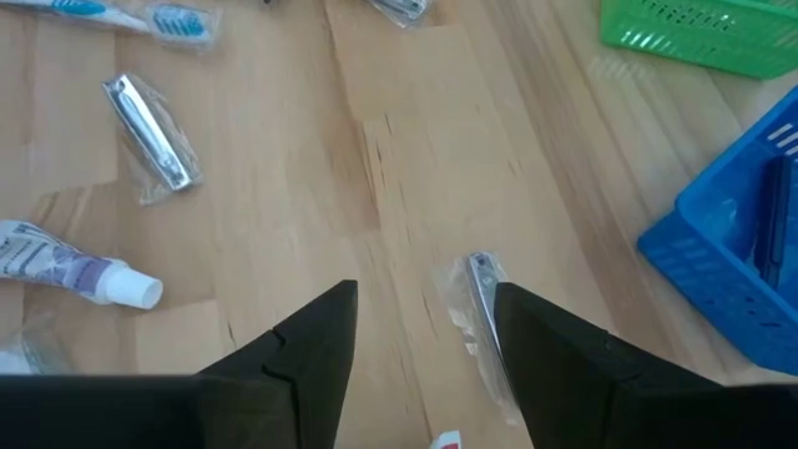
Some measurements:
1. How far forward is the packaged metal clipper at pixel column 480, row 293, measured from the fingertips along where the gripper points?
approximately 9.2 cm
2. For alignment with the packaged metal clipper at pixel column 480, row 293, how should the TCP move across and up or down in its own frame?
3.3 cm right, then 5.2 cm down
